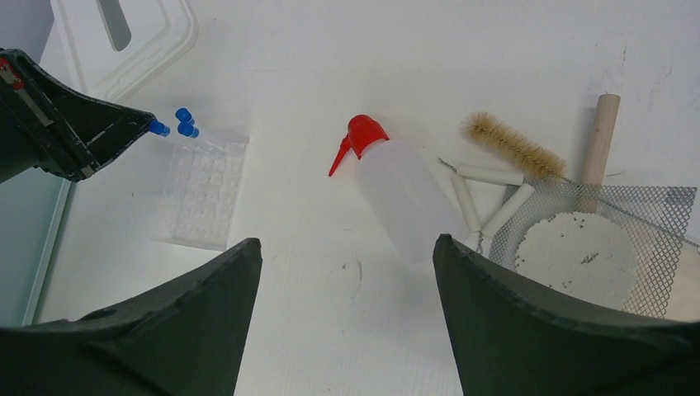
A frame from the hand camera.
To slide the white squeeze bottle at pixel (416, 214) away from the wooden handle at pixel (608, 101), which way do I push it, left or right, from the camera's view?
left
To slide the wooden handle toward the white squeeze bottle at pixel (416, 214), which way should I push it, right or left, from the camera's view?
left
